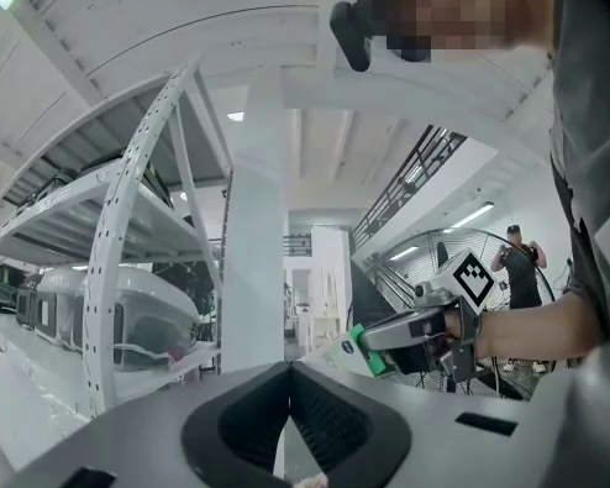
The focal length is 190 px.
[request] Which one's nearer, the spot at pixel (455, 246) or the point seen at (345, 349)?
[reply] point seen at (345, 349)
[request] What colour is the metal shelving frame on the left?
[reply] The shelving frame is white.
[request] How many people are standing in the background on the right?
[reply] There is one person standing in the background on the right.
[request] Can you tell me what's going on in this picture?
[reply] A wide-angle view from a gripper shows an indoor space with metal shelving on the left, while an arm fitted with a gripper-like device holds a white and green item on the right.
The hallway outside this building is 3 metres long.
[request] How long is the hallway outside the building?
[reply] 3 metres
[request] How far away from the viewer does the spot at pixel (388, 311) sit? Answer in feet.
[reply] 12.1
